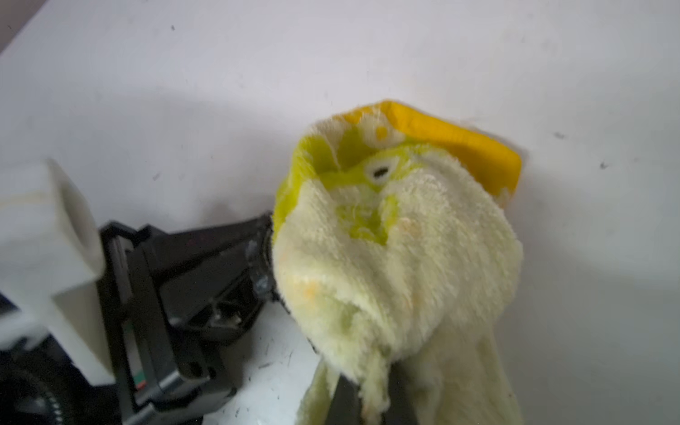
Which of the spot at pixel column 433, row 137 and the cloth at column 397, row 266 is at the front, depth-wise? The cloth at column 397, row 266.
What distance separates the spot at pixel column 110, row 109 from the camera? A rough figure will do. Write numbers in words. Three hundred forty-eight millimetres.
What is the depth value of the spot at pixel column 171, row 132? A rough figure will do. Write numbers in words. Three hundred millimetres.
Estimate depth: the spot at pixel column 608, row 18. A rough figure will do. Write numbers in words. One hundred eighty-nine millimetres.
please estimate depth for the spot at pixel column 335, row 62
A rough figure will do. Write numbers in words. Two hundred sixty millimetres.
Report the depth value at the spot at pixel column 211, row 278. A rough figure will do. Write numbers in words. One hundred fifty-nine millimetres.
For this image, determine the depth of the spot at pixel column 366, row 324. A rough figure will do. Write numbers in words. Seventy-eight millimetres.
